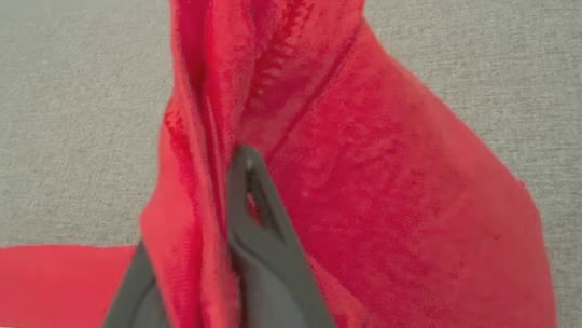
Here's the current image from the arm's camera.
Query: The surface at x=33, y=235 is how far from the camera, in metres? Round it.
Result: It's about 0.29 metres away.
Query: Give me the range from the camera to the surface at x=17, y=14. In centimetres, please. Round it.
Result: Roughly 49 centimetres from the viewpoint.
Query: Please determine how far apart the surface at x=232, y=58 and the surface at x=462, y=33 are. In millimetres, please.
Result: Looks like 217 millimetres.
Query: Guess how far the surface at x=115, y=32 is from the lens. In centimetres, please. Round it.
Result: I'd estimate 39 centimetres.
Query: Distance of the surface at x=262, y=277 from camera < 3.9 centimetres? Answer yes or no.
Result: no
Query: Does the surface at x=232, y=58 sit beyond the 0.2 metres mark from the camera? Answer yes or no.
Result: no
